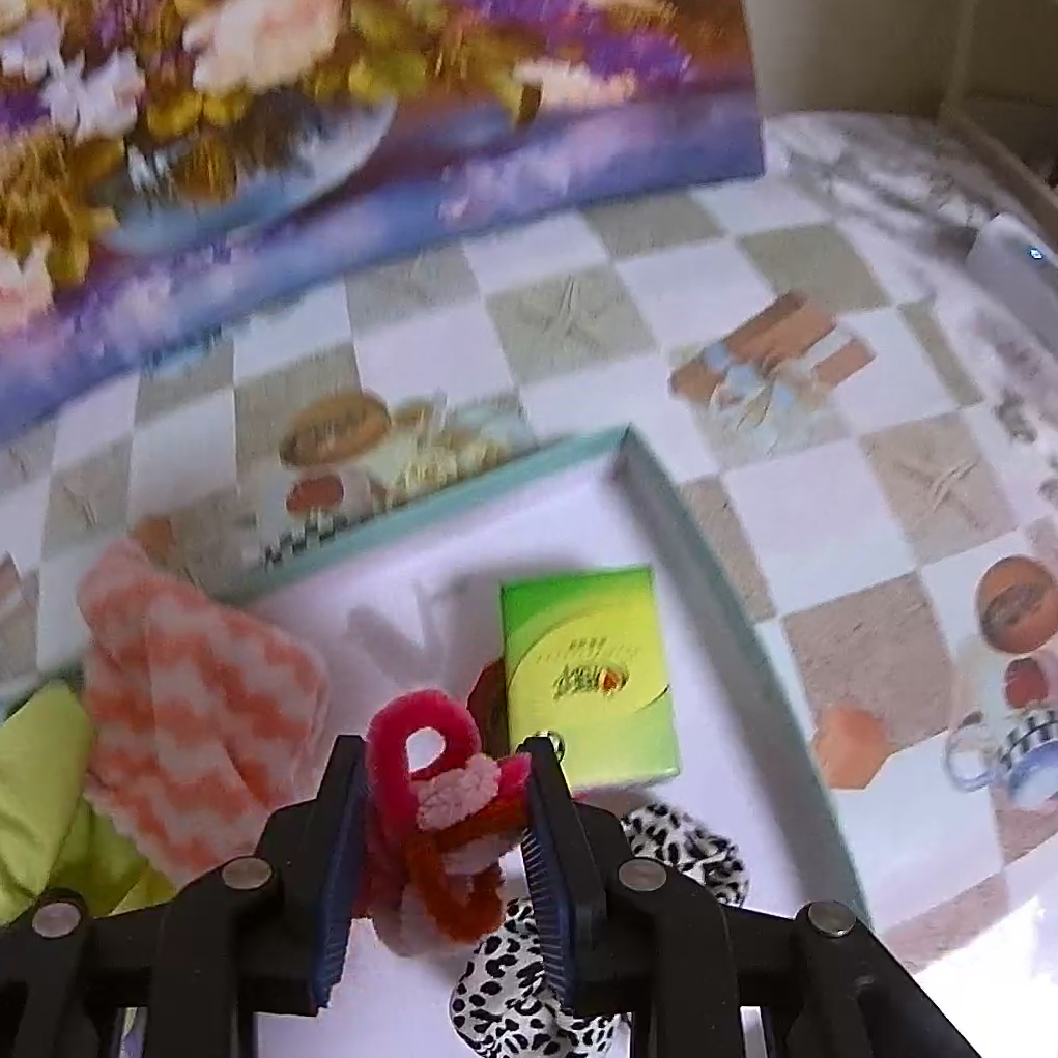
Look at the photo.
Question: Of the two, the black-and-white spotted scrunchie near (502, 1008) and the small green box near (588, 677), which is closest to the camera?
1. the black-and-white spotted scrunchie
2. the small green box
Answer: 1

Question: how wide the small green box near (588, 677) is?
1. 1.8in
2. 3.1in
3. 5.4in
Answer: 1

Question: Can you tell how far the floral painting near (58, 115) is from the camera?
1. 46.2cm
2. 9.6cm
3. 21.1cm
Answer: 3

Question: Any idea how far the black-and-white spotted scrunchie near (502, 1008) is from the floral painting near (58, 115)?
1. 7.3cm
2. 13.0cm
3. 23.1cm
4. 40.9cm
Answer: 4

